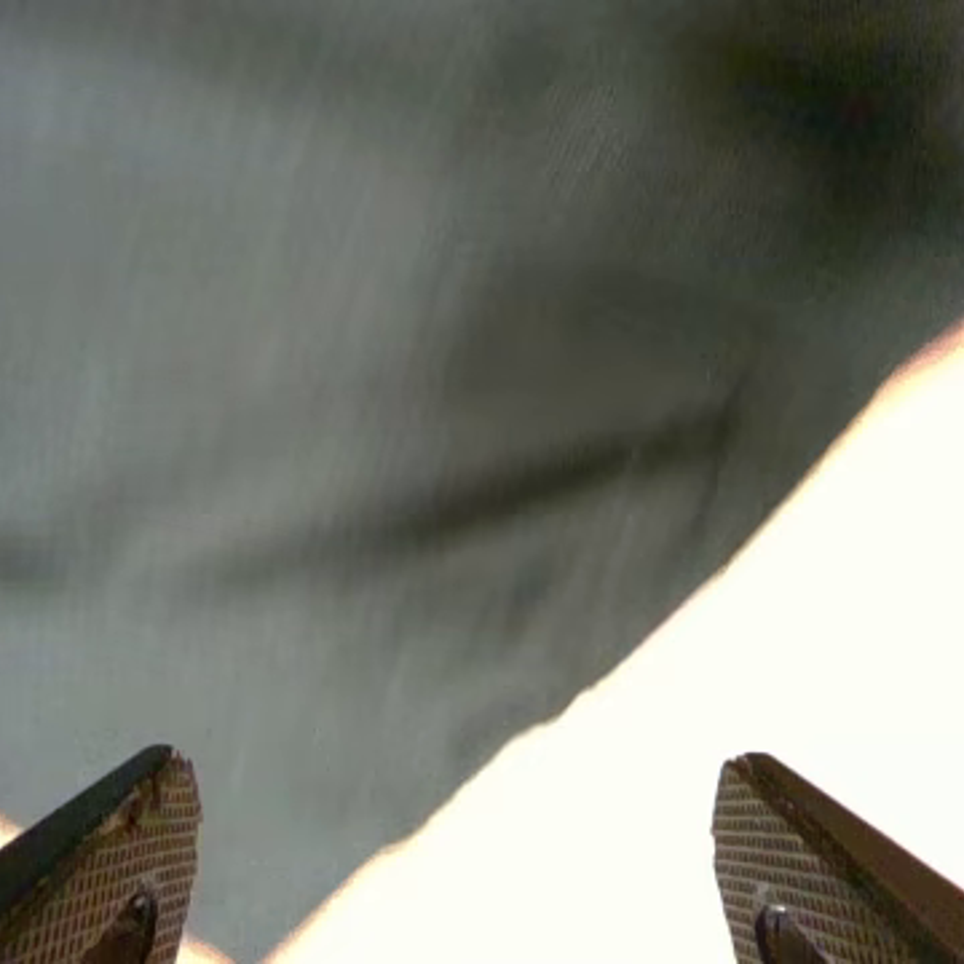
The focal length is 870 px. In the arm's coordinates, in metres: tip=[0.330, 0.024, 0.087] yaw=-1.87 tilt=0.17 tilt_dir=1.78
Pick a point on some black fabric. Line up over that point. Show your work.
Black fabric: at (250, 349)
Spot straight below the gripper: (524, 418)
Error right in the image ≈ -0.058 m
Error up in the image ≈ 0.011 m
Image right, in the arm's axes = (cos(yaw), sin(yaw)) = (cos(-1.87), sin(-1.87)) = (-0.295, -0.956)
Image up, in the arm's axes = (-sin(yaw), cos(yaw)) = (0.956, -0.295)
Move = error right · image right + error up · image up = -0.058 · (-0.295, -0.956) + 0.011 · (0.956, -0.295) = (0.028, 0.052) m
Goal = tip + move = (0.330, 0.024) + (0.028, 0.052) = (0.358, 0.076) m
Length of the move = √(0.028² + 0.052²) = 0.059 m
Lined up before moving (within 0.02 m)? 0.059 ≥ 0.02, so no
